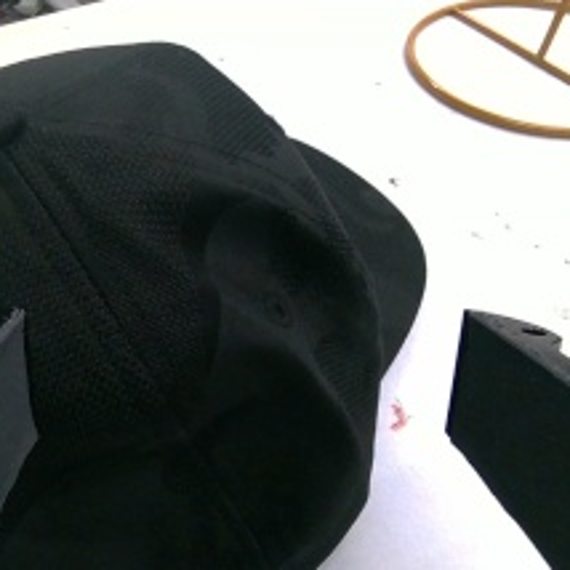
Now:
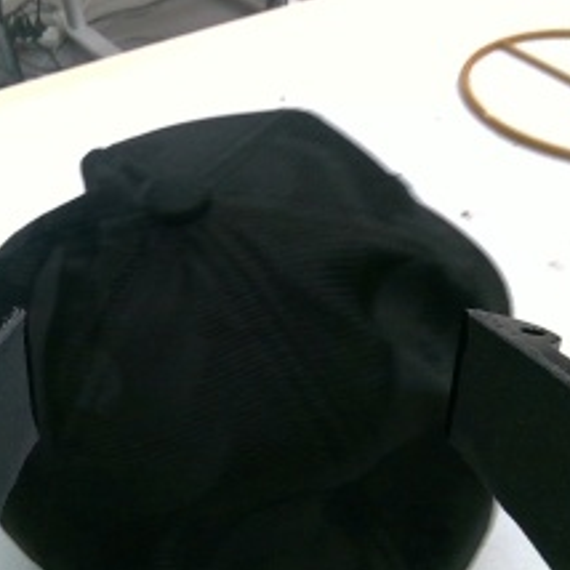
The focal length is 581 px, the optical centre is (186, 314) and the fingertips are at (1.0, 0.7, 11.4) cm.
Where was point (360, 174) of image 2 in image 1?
[214, 109]
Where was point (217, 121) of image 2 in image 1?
[85, 51]
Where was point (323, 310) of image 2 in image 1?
[137, 249]
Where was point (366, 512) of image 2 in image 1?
[203, 478]
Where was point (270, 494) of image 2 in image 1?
[76, 452]
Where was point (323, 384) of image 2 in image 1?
[132, 332]
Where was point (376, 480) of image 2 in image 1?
[212, 443]
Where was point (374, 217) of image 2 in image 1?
[212, 151]
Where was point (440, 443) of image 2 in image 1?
[287, 406]
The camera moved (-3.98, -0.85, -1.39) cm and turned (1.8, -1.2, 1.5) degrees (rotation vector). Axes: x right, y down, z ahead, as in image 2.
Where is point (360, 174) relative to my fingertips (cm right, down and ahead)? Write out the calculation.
Match in image 1: (214, 109)
Lens distortion: small
Corrected for the turn = (214, 109) rotated by (-1.8, 1.2, -1.5) degrees = (221, 128)
Shift in x = 221 - 360 = -139 px
Pixels from centre = 221 - 186 = 35 px
Depth = (focal length * move right - pixels from centre * move ahead) / shift = (581 * (-3.98) - 35 * (-1.39)) / (-139) = (-2312.38 - (-48.65)) / (-139) = -2263.73 / (-139) = 16.3 cm
Right of the camera = (x - centre x) * depth / focal length = (360 - 186) * 16.3 / 581 = 4.9 cm
Down from the camera = (y - centre y) * depth / focal length = (174 - 314) * 16.3 / 581 = -3.9 cm
From the fingertips = (right, down, depth) - fingertips = (4.9, -3.9, 16.3) - (1.0, 0.7, 11.4) = (3.9, -4.6, 4.9) cm
Between the fingers? no
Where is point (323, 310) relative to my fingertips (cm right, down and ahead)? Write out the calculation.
Match in image 1: (137, 249)
Lens distortion: small
Corrected for the turn = (137, 249) rotated by (-1.8, 1.2, -1.5) degrees = (148, 269)
Shift in x = 148 - 323 = -175 px
Pixels from centre = 148 - 186 = -38 px
Depth = (focal length * move right - pixels from centre * move ahead) / shift = (581 * (-3.98) - (-38) * (-1.39)) / (-175) = (-2312.38 - 52.82) / (-175) = -2365.2 / (-175) = 13.5 cm
Right of the camera = (x - centre x) * depth / focal length = (323 - 186) * 13.5 / 581 = 3.2 cm
Down from the camera = (y - centre y) * depth / focal length = (310 - 314) * 13.5 / 581 = -0.1 cm
From the fingertips = (right, down, depth) - fingertips = (3.2, -0.1, 13.5) - (1.0, 0.7, 11.4) = (2.2, -0.8, 2.1) cm
Between the fingers? no
